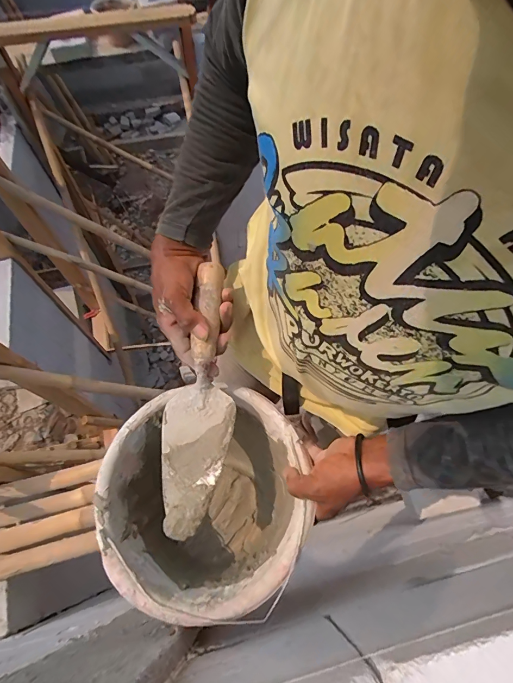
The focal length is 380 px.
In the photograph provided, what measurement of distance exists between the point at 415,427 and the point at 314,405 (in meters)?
0.171

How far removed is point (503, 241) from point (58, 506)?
1.409 m

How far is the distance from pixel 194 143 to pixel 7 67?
2.502 metres

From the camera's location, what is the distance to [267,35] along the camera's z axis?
197mm

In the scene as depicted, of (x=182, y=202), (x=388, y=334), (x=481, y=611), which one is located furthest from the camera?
(x=182, y=202)

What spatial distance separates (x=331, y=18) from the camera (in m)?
0.162

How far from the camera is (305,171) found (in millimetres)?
205

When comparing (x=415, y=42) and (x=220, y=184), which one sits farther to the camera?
(x=220, y=184)

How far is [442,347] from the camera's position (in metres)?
0.231

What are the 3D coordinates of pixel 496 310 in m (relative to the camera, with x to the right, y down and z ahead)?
(0.119, -0.015, 0.187)

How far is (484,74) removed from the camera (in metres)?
0.134

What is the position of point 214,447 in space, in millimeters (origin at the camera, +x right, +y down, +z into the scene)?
(-48, 122, 433)

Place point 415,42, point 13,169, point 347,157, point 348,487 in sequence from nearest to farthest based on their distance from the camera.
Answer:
point 415,42 → point 347,157 → point 348,487 → point 13,169

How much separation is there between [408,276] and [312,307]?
0.290 feet

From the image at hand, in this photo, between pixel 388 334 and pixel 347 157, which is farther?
pixel 388 334

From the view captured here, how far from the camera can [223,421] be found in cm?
44.5

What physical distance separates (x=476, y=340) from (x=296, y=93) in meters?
0.160

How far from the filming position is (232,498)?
58.6 centimetres

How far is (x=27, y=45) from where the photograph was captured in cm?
208.3

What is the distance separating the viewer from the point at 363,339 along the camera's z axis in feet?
0.897

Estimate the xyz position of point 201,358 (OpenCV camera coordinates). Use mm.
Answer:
(-62, 19, 431)

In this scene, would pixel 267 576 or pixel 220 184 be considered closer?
pixel 267 576

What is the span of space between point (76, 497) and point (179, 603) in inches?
39.81
